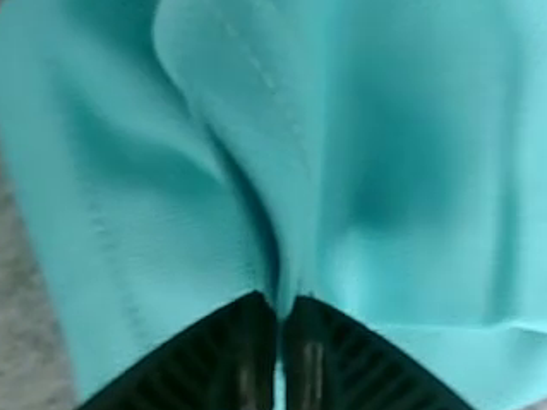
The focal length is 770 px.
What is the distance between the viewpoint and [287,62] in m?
0.136

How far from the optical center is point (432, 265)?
5.42 inches

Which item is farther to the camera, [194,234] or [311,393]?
[194,234]

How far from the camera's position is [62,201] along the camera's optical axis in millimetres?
145

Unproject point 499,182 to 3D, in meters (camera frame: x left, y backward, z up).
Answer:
(-0.041, -0.135, 0.004)

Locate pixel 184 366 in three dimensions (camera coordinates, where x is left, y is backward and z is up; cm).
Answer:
(1.2, -10.8, -2.2)

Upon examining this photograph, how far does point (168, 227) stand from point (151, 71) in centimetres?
2.8

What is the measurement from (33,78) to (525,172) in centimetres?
8.9

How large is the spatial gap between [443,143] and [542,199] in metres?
0.021

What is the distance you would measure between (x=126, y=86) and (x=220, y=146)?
0.77 inches

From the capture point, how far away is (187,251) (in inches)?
5.60

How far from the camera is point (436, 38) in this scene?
13.5cm

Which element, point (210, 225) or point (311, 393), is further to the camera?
point (210, 225)

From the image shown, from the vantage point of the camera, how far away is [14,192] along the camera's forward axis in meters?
0.154

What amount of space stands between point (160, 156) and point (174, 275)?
21 mm

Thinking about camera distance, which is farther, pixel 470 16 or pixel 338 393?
pixel 470 16

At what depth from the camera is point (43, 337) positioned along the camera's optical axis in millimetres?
160

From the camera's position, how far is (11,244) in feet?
0.519

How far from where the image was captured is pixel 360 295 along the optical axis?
0.458 feet

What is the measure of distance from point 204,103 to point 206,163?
0.011 metres

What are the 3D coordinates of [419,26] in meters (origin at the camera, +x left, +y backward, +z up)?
(-0.026, -0.135, 0.032)
